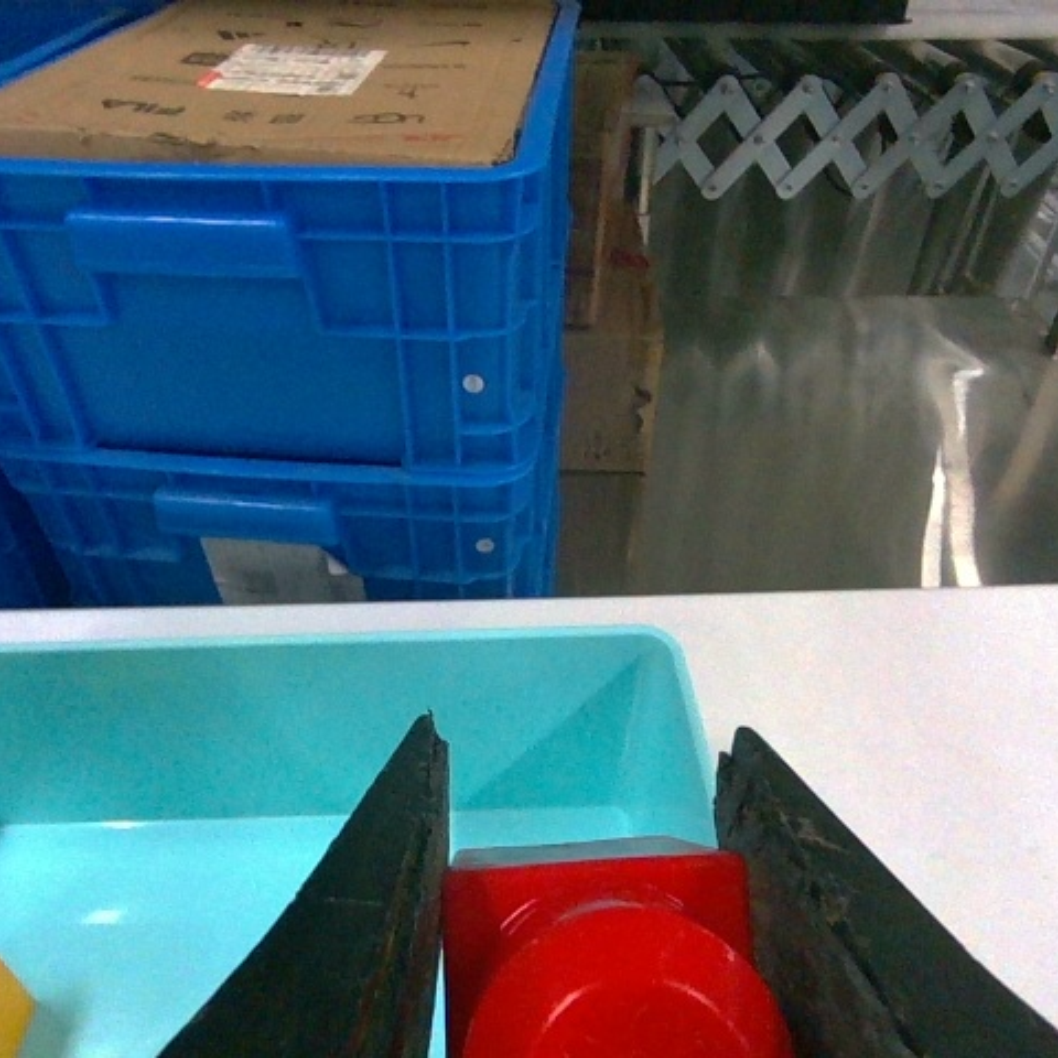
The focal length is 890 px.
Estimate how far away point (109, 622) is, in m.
0.469
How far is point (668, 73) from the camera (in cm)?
123.9
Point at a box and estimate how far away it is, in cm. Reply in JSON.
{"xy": [247, 82], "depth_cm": 52.7}
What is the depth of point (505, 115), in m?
0.470
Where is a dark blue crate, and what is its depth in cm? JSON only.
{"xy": [336, 314], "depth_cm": 42.6}
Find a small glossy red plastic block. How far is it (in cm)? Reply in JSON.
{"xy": [600, 948], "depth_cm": 7.1}
